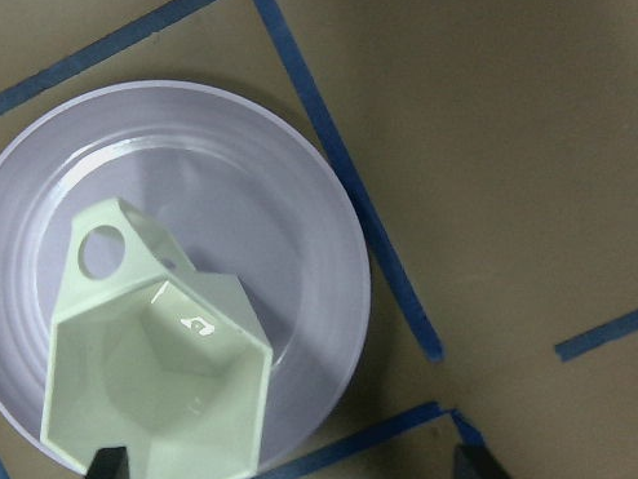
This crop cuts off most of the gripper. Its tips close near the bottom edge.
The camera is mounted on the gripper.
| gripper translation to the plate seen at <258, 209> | 0.007 m left, 0.059 m up, 0.154 m forward |
